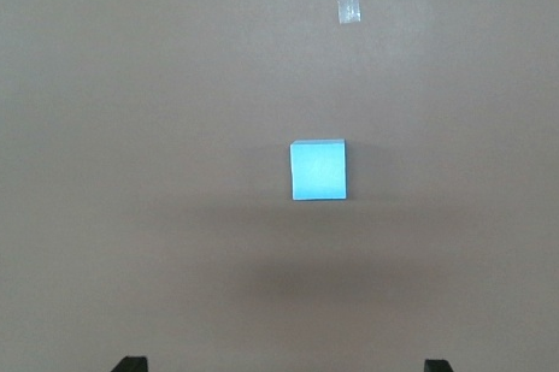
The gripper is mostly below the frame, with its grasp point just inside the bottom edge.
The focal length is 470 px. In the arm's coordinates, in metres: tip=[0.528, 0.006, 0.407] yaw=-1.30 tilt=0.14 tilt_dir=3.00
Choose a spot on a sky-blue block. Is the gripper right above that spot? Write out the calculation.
Sky-blue block: pixel (317, 159)
Going straight down, the gripper lands at: (327, 171)
Offset right in the image: about -0.011 m
Offset up in the image: about 0.014 m
Image right, in the arm's axes = (cos(yaw), sin(yaw)) = (cos(-1.30), sin(-1.30)) = (0.267, -0.964)
Image up, in the arm's axes = (-sin(yaw), cos(yaw)) = (0.964, 0.267)
Move = offset right * image right + offset up * image up = -0.011 * (0.267, -0.964) + 0.014 * (0.964, 0.267) = (0.011, 0.014) m
Goal = tip + move = (0.528, 0.006) + (0.011, 0.014) = (0.539, 0.020) m
Distance to move = sqrt(0.011^2 + 0.014^2) = 0.018 m
Lined up (within 0.02 m)? 0.018 < 0.02, so yes
